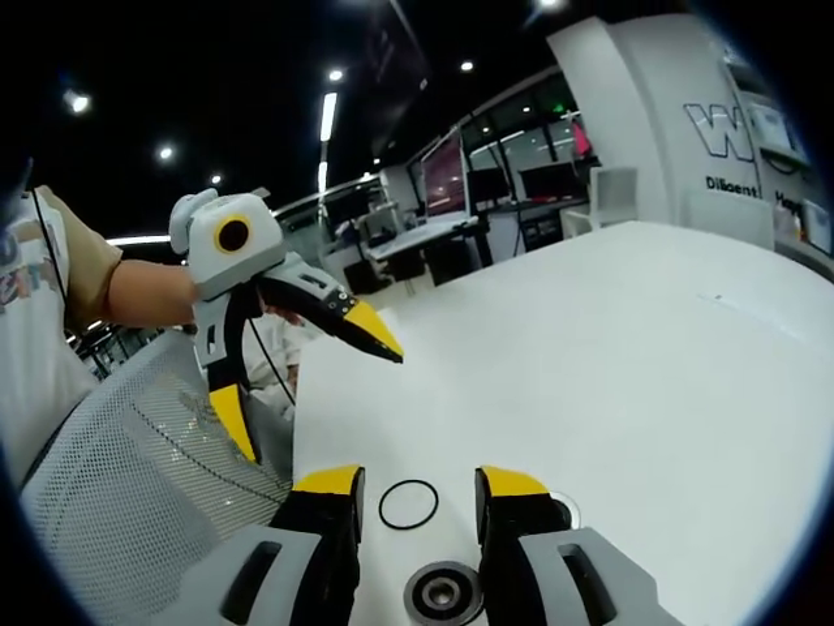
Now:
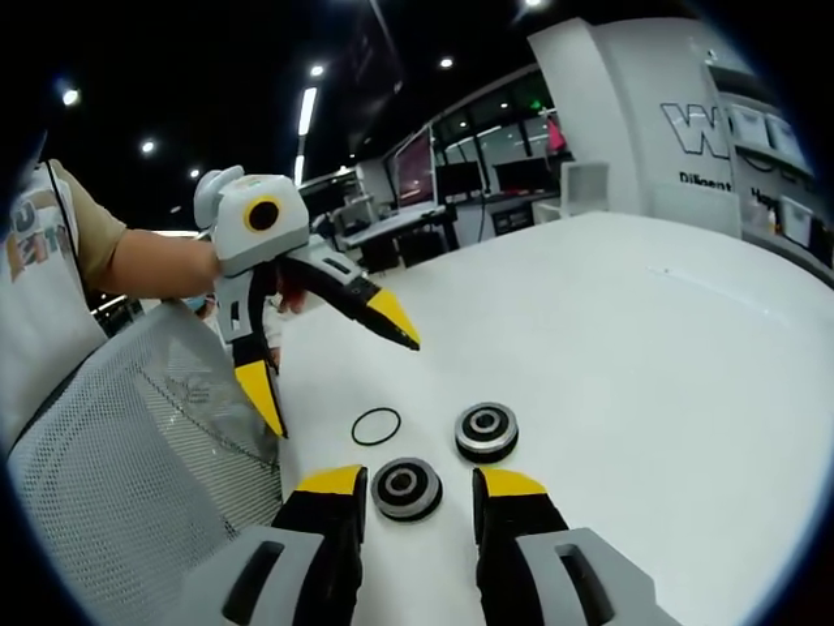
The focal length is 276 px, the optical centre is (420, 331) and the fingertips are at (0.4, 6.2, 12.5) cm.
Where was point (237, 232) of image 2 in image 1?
[210, 255]
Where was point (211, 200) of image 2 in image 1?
[184, 224]
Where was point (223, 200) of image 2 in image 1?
[194, 223]
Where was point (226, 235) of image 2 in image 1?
[198, 258]
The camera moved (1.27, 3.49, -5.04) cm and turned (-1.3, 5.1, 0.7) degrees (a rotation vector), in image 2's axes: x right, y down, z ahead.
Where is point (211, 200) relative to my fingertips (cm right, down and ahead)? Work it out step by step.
Same point in image 1: (184, 224)
Lens distortion: noticeable, but triangulation still works here
With the camera's turn undone = (184, 224) rotated by (1.3, -5.1, -0.7) degrees = (134, 210)
Shift in x = 134 − 211 = -77 px
Pixels from centre = 134 − 420 = -286 px
Depth = (focal length × move right − pixels from centre × move ahead) ÷ shift = (276 × 1.27 − (-286) × (-5.04)) ÷ (-77) = (350.52 − 1441.44) ÷ (-77) = -1090.92 ÷ (-77) = 14.2 cm
Right of the camera ≈ -15.3 cm
Down from the camera ≈ -9.6 cm
From the fingertips = (right, down, depth) − fingertips = (-15.3, -9.6, 14.2) − (0.4, 6.2, 12.5) = (-15.7, -15.8, 1.7) cm
Is that point where the fingertips would close? no
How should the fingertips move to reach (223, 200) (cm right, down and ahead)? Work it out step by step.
Same point in image 1: (194, 223)
Lens distortion: noticeable, but triangulation still works here
With the camera's turn undone = (194, 223) rotated by (1.3, -5.1, -0.7) degrees = (146, 209)
Shift in x = 146 − 223 = -77 px
Pixels from centre = 146 − 420 = -274 px
Depth = (focal length × move right − pixels from centre × move ahead) ÷ shift = (276 × 1.27 − (-274) × (-5.04)) ÷ (-77) = (350.52 − 1380.96) ÷ (-77) = -1030.44 ÷ (-77) = 13.4 cm
Right of the camera ≈ -13.2 cm
Down from the camera ≈ -8.8 cm
From the fingertips = (right, down, depth) − fingertips = (-13.2, -8.8, 13.4) − (0.4, 6.2, 12.5) = (-13.6, -15.0, 0.9) cm
Is that point where the fingertips would close? no
